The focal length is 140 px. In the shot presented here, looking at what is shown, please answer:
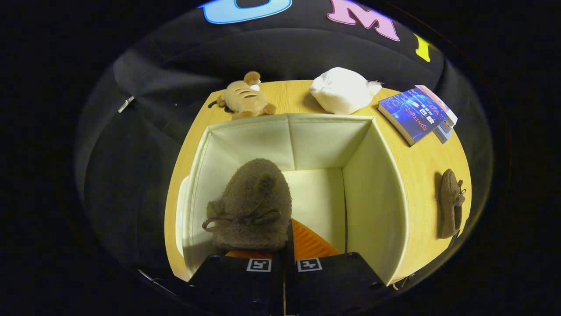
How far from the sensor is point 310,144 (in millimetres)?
190

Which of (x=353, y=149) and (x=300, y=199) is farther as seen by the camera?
(x=300, y=199)

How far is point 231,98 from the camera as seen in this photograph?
1.131 ft

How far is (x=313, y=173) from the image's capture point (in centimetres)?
28.0

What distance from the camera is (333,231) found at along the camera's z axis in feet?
0.74

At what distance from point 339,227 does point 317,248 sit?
0.574ft

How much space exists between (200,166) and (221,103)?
37.4 cm

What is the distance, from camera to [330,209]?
0.811 feet

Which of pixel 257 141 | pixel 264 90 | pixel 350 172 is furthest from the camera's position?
pixel 264 90

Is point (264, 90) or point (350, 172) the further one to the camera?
point (264, 90)

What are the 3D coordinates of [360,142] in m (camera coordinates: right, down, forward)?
(0.103, -0.033, 0.174)

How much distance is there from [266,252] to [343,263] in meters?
0.05

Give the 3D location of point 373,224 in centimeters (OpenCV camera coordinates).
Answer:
(10.5, 8.2, 13.3)

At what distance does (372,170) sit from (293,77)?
54.4cm

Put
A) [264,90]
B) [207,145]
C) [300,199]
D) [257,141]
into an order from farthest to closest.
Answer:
1. [264,90]
2. [300,199]
3. [257,141]
4. [207,145]

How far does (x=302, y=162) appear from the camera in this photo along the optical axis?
24.8cm

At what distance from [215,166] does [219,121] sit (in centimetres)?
30.7

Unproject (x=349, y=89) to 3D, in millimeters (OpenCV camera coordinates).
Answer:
(144, -189, 256)

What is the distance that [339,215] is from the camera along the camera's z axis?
0.24 meters

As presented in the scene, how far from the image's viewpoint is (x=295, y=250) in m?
0.08

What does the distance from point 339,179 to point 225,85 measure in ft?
2.05

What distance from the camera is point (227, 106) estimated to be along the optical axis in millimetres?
406
